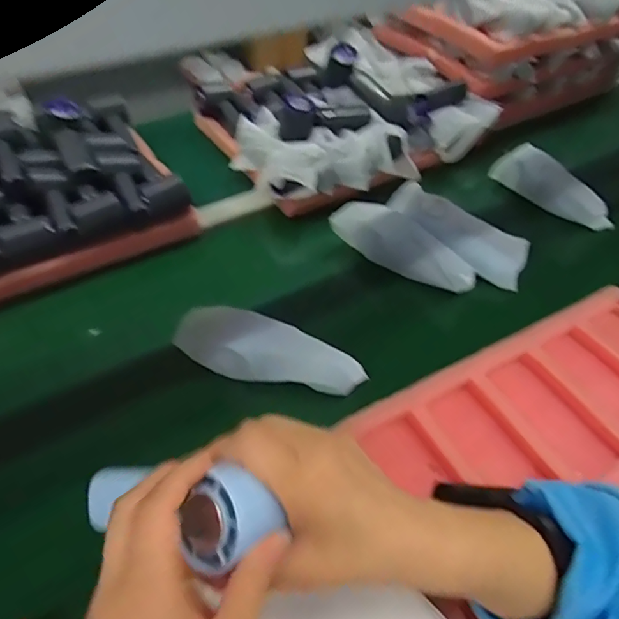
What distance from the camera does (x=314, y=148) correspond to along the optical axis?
721 millimetres

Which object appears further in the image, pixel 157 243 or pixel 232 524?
pixel 157 243

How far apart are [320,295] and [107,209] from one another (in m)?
0.321

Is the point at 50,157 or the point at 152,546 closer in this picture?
the point at 152,546

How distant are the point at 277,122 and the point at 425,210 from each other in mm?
294

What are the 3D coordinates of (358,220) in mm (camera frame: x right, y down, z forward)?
(68, -122, 669)

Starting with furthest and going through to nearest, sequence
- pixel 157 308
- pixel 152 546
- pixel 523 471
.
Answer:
pixel 157 308
pixel 523 471
pixel 152 546

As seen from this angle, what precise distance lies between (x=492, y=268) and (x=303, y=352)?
31.4cm

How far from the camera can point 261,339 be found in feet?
1.637

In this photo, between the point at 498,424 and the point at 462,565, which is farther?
the point at 498,424

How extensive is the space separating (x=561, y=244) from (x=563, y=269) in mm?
49

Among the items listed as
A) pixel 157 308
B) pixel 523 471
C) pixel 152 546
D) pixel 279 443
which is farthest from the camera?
pixel 157 308

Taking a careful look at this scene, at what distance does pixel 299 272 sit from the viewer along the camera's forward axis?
78.6 cm

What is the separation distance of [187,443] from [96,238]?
290mm

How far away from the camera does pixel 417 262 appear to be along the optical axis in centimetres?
64.4

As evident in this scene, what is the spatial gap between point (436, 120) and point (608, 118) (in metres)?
0.446

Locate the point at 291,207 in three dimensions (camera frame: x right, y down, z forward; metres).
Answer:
(-0.027, -0.157, 0.747)

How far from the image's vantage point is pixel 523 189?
31.13 inches

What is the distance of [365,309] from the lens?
73.9 centimetres

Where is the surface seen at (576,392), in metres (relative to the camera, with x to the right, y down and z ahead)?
(0.282, 0.088, 0.515)

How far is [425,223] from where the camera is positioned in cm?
66.0

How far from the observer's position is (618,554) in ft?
1.009

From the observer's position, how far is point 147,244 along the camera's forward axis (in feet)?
2.218
